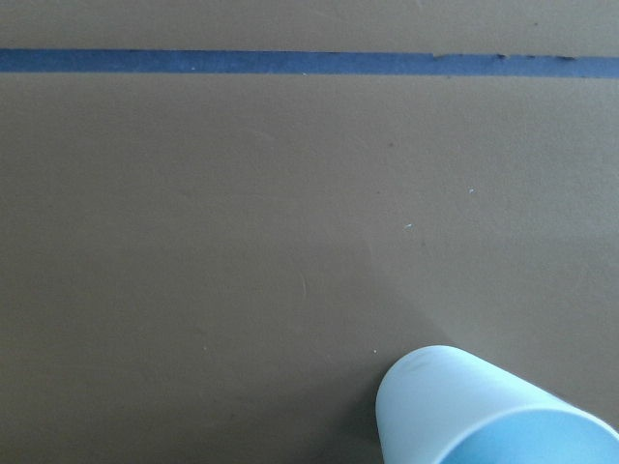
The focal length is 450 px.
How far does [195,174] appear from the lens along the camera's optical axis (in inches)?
7.92

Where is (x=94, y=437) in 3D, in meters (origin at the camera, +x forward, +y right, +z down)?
(0.205, -0.099, 0.093)

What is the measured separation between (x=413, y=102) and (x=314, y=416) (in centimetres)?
15.3

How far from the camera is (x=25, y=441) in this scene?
20.3cm

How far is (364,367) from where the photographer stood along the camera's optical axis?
21.3 centimetres

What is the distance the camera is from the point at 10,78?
0.631 ft

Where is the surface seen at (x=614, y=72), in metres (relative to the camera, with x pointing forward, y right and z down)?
(0.213, 0.146, -0.078)

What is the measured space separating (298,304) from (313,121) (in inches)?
3.31

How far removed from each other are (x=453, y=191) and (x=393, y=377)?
90 millimetres

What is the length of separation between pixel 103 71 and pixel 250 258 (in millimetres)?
104

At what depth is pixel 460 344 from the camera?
0.216 meters

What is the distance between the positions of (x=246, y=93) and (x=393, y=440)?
0.513ft

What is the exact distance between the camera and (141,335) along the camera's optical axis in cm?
20.4

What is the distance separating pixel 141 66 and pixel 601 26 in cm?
21.3

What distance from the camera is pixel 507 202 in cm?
21.3

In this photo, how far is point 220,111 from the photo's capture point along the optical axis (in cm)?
20.0

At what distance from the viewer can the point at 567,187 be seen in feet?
0.706

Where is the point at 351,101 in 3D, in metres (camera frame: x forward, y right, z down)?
(0.205, 0.019, -0.060)
